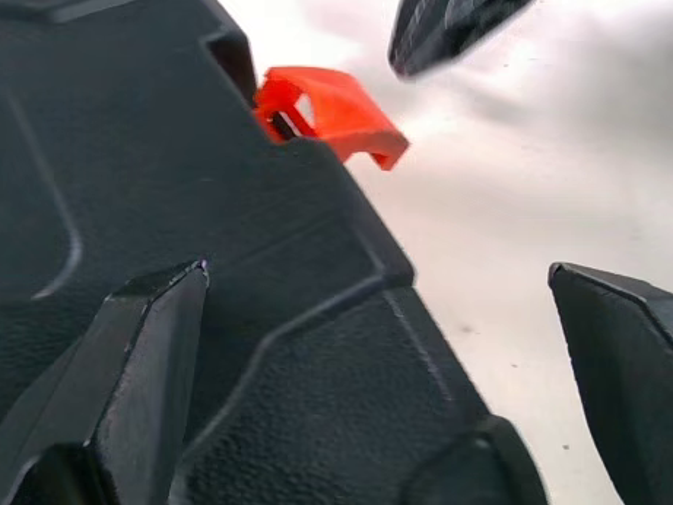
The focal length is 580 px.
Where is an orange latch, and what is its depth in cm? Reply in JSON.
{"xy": [342, 116], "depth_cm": 14.0}
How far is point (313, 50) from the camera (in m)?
0.21
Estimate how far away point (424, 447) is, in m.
0.09
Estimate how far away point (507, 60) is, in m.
0.22
